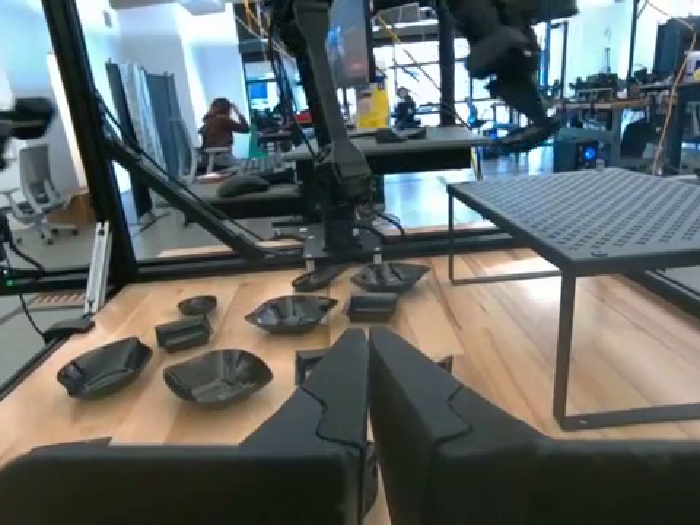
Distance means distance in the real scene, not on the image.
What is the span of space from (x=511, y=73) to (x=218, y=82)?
4.38 metres

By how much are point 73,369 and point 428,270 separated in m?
0.43

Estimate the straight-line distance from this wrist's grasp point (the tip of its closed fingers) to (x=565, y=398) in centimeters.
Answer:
30.6

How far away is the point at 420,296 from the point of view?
61.8 centimetres

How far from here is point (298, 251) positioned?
78.2cm

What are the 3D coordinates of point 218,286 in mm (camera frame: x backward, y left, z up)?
(-710, 201, -37)

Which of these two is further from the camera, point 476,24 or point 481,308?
point 481,308

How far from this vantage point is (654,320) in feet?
1.69

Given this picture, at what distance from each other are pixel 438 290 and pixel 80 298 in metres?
0.55

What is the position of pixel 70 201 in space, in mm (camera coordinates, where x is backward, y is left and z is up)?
(-4698, 2875, 624)

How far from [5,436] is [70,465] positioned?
0.48 m

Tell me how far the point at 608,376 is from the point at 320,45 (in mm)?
574

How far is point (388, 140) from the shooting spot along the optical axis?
108.8 centimetres

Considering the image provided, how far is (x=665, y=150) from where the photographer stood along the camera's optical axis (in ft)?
13.22

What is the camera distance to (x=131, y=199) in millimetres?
818

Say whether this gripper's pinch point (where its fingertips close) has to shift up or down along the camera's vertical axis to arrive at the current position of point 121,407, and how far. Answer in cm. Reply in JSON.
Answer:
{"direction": "down", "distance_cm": 11.6}

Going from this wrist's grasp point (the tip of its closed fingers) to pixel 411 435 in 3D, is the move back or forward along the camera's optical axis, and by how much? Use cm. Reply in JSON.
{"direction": "back", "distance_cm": 3.9}

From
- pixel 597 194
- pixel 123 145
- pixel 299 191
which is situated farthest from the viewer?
pixel 299 191

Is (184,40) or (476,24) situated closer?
(476,24)

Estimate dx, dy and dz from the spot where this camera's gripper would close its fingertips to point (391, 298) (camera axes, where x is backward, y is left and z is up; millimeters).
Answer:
(-479, -46, -25)

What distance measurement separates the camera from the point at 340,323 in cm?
56.4

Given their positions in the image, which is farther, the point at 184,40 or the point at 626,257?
the point at 184,40

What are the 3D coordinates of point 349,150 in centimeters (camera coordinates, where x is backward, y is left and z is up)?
(-73.0, 0.2, 17.1)

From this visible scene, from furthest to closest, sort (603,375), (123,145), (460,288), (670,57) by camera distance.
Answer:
(670,57) > (123,145) > (460,288) > (603,375)

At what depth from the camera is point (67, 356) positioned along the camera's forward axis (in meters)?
0.53

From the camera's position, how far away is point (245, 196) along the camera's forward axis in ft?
3.59

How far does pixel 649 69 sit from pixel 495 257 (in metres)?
4.22
